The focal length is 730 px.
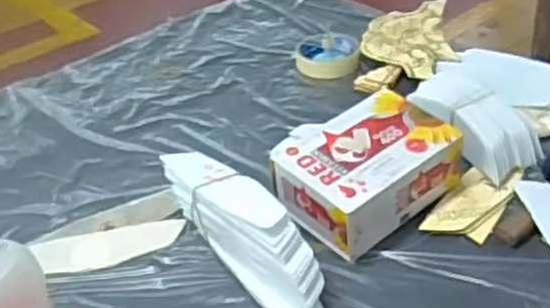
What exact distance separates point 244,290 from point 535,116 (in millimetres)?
397

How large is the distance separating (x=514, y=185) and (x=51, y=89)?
59.2 cm

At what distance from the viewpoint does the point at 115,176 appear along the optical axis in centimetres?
81.5

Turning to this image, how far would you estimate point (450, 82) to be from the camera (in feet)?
2.69

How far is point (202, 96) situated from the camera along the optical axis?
935 mm

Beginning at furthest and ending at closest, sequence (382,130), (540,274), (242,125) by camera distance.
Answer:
1. (242,125)
2. (382,130)
3. (540,274)

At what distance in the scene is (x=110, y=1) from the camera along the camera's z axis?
283.9cm

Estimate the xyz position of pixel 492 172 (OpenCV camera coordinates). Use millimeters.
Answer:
(217, 19, 708)

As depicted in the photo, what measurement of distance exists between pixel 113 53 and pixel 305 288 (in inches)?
22.07

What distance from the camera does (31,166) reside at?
0.84m

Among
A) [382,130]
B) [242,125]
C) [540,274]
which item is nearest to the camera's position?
[540,274]

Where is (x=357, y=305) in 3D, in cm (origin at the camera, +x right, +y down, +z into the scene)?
(7.1, 13.0, 61.1)

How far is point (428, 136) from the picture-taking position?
68.8cm

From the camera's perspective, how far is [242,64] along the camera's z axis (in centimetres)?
99.2

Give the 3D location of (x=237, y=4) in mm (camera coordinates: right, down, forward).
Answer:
(-54, -223, 1119)

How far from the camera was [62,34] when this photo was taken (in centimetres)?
263.8

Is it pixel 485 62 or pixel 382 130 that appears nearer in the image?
pixel 382 130

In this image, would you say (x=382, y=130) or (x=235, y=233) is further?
(x=382, y=130)

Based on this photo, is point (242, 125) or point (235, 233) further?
point (242, 125)

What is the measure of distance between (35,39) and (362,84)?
1.99m

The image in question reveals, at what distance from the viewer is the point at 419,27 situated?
0.99 metres

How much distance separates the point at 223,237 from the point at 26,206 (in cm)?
25.0

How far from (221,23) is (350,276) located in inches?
21.59
